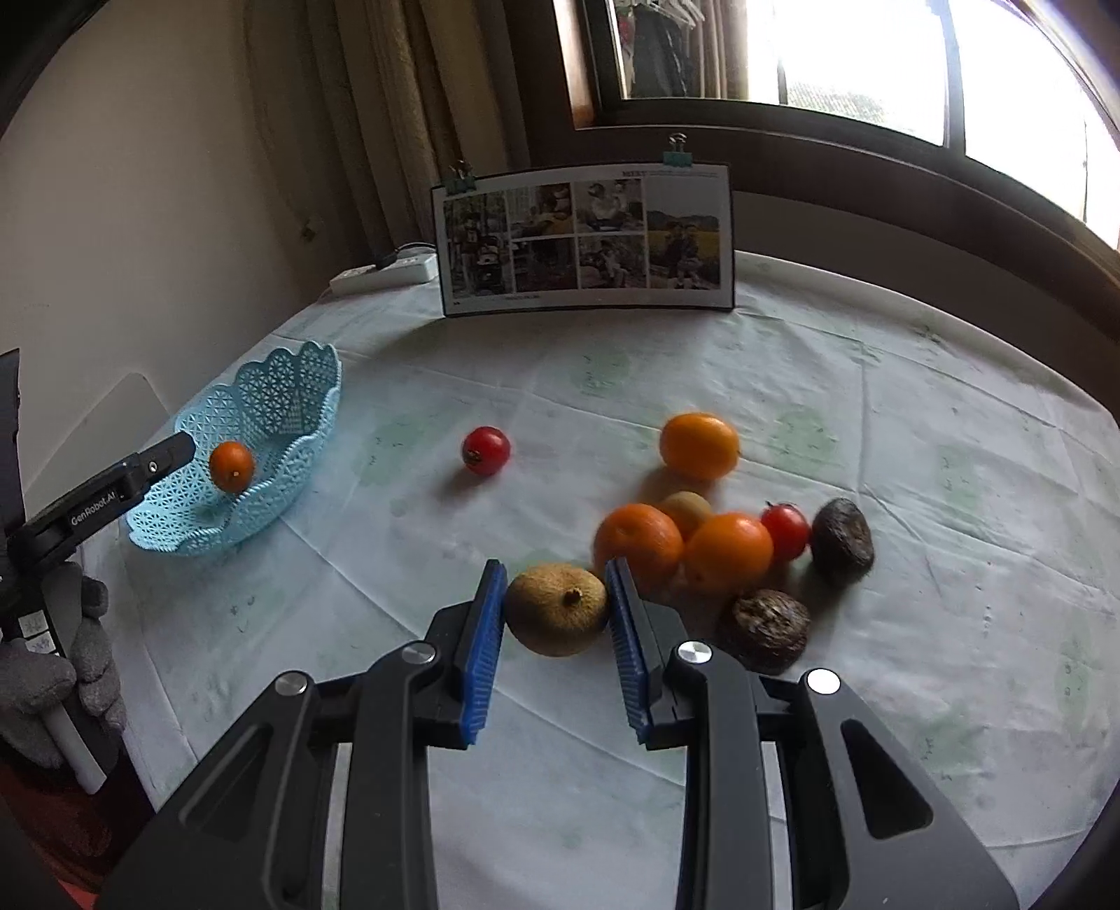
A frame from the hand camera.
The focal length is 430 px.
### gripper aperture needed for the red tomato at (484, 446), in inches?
1.1 inches.

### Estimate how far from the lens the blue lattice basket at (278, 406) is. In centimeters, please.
32.3 centimeters.

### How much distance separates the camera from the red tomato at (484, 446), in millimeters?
239 millimeters.

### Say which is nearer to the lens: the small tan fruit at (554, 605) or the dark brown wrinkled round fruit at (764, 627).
The small tan fruit.

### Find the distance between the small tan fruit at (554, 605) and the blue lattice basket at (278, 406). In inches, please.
13.5 inches.

